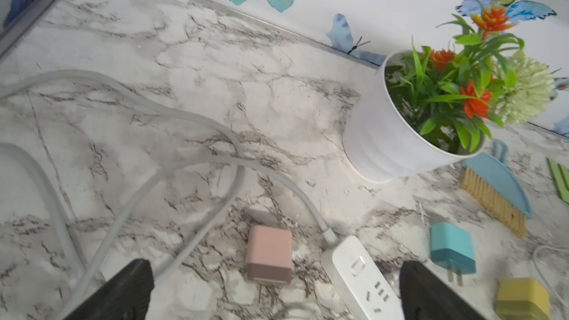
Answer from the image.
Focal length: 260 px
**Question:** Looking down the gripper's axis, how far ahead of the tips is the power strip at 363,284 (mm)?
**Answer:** 98 mm

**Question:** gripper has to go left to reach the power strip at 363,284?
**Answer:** nope

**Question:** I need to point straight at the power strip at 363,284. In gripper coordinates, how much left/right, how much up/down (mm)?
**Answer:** right 89 mm, down 159 mm

